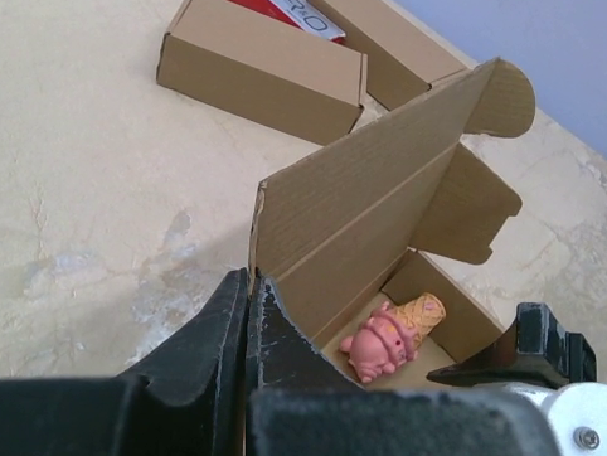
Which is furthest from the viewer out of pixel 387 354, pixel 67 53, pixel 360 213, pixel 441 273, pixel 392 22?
pixel 392 22

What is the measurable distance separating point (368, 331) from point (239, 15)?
12.28 inches

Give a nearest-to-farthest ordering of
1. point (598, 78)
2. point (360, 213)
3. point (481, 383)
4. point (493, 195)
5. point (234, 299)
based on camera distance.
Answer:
point (234, 299) < point (360, 213) < point (481, 383) < point (493, 195) < point (598, 78)

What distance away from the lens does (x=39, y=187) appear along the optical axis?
323mm

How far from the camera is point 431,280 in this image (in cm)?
34.5

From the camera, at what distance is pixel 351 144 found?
16.3 centimetres

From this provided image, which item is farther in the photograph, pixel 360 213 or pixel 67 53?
pixel 67 53

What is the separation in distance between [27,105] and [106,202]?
4.34 inches

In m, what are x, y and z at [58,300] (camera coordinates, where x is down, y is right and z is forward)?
(0.043, -0.145, 0.284)

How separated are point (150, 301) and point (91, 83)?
0.689ft

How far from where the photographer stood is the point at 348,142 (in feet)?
0.523

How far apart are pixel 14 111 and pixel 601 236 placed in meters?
0.573

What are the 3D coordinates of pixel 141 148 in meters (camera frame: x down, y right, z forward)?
(-0.063, -0.127, 0.377)

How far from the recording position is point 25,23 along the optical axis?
416mm

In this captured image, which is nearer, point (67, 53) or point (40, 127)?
point (40, 127)

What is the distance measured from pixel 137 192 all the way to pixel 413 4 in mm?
602

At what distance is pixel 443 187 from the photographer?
298 millimetres

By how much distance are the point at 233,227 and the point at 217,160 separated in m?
0.068

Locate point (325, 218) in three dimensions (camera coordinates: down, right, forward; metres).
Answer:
(-0.004, 0.008, 0.179)

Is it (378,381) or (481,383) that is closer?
(481,383)

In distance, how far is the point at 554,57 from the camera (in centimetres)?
67.5

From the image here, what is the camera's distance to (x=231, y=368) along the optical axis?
0.084m

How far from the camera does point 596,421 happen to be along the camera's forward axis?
0.132 m
